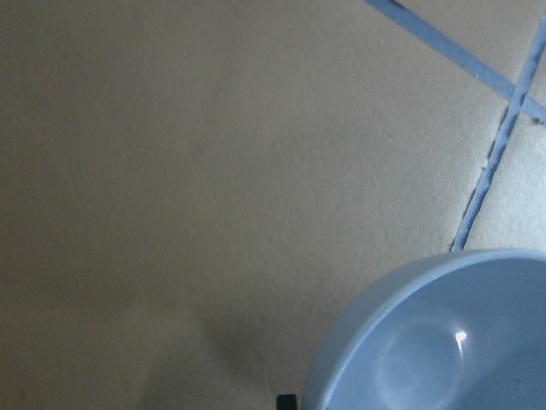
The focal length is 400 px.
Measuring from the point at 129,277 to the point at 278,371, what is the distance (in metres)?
0.087

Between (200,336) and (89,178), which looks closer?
(89,178)

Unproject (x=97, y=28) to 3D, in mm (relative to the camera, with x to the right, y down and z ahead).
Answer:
(-70, -71, 158)

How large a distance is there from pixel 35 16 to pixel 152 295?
0.394 ft

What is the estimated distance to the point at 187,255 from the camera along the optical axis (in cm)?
17.7

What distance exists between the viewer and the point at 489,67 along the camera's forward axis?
0.224m

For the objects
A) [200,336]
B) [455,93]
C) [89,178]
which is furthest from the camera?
[455,93]

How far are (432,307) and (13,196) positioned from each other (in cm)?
18.0

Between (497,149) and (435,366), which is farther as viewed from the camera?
(497,149)

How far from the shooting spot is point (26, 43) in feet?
0.494

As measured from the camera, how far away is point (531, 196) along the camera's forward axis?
0.244 meters

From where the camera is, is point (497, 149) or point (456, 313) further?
point (497, 149)

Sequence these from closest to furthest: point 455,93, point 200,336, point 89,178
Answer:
point 89,178, point 200,336, point 455,93

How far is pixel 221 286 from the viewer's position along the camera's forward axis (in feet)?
0.602

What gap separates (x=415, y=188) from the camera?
0.215 metres

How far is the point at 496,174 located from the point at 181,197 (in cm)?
18.2

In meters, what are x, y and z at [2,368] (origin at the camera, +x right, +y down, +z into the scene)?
(-0.108, 0.064, 0.157)

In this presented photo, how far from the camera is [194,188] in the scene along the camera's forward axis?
17.6cm

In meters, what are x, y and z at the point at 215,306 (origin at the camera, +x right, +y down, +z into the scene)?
(-0.027, 0.046, 0.183)

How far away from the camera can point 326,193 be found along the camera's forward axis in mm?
198

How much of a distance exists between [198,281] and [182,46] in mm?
103

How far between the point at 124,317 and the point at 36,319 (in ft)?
0.111

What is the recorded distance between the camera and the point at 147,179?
6.66 inches
